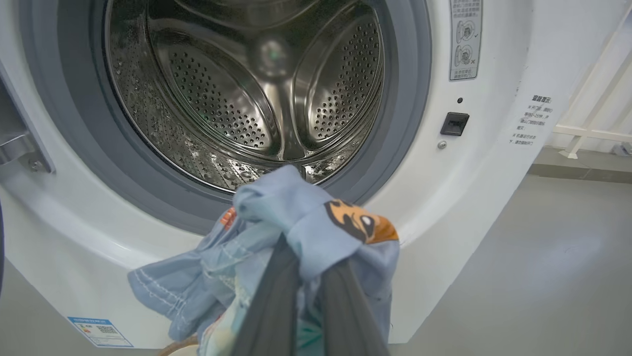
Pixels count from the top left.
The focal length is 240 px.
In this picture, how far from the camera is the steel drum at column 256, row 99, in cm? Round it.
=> 53
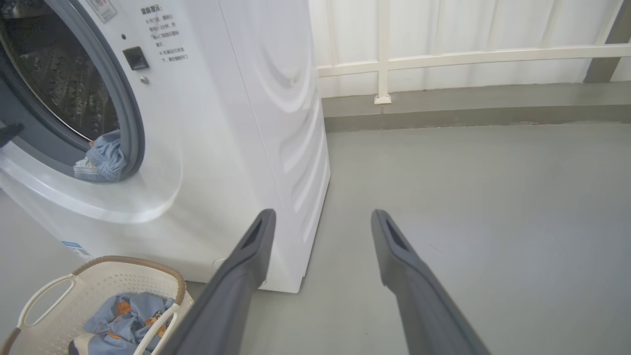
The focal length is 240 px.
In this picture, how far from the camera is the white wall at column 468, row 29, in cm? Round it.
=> 81
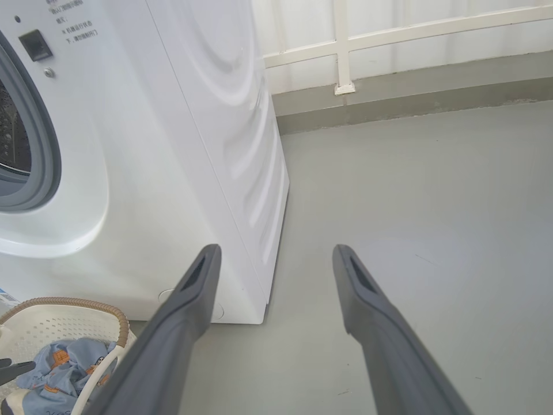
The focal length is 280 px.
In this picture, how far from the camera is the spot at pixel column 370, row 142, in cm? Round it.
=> 80
